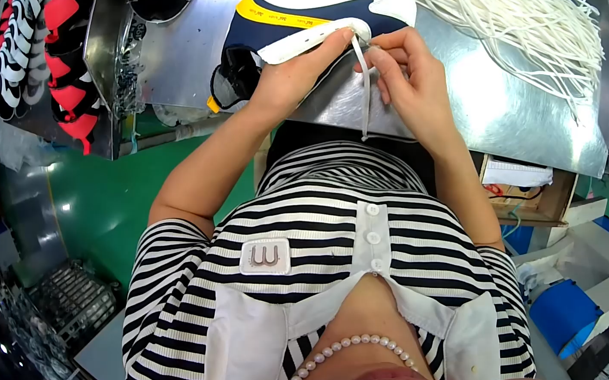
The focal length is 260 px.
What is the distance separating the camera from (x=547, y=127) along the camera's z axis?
298 mm

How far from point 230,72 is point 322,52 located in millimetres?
106

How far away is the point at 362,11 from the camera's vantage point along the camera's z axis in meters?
0.21

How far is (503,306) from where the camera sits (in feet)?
0.57

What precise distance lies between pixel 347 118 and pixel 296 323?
11.84 inches

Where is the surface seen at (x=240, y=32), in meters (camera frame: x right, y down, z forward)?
(-0.065, -0.148, 0.215)

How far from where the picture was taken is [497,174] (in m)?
0.45

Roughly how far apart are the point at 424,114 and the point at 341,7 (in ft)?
0.43

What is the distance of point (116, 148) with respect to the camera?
0.47 m

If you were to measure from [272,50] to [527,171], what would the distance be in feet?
1.87

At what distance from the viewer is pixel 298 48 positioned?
22.0 centimetres

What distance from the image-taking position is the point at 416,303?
17.2 centimetres

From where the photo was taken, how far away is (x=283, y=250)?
0.674ft

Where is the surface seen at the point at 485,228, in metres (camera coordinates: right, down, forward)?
(0.226, 0.056, 0.276)

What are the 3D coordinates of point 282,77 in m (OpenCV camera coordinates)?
(-0.022, -0.104, 0.230)

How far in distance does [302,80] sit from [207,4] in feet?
0.92

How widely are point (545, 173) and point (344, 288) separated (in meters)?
0.57

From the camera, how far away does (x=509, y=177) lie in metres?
0.44
